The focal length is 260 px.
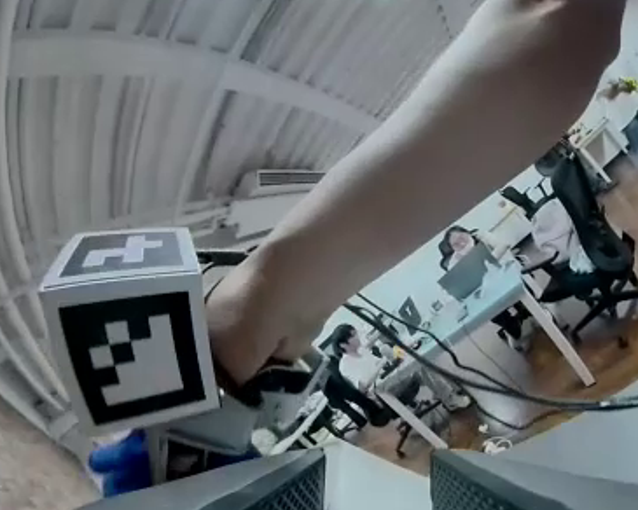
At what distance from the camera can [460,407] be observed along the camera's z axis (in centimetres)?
173.7

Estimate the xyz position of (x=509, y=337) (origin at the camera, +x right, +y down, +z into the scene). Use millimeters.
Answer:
(1635, 666, 1824)

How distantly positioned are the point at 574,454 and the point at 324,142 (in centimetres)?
348.2

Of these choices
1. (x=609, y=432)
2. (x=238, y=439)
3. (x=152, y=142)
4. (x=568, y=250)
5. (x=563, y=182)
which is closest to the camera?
(x=238, y=439)

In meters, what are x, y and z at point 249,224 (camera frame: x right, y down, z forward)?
(-0.729, -0.327, 2.841)

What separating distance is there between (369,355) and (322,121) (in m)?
2.527

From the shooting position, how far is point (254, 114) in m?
2.274

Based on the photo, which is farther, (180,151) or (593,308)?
(180,151)

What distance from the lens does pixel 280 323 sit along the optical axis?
0.146 meters

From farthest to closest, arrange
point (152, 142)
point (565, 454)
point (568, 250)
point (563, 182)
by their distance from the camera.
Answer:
point (152, 142) → point (568, 250) → point (563, 182) → point (565, 454)

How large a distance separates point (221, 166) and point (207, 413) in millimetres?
2638

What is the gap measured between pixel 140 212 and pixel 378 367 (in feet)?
7.331

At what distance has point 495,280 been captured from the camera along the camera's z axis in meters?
1.216

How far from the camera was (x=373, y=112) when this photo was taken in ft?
11.182

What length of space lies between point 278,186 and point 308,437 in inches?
123.11

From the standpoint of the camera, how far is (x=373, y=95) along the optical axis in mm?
3129

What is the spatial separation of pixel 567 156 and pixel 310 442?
391.4 centimetres

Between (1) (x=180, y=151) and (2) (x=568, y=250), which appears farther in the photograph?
(1) (x=180, y=151)

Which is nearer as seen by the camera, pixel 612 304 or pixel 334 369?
pixel 612 304

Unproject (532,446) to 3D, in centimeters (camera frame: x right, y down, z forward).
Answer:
(39.0, 34.5, 30.5)

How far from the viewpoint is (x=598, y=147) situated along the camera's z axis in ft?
8.545

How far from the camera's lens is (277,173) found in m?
2.699

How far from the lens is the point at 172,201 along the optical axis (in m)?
2.278
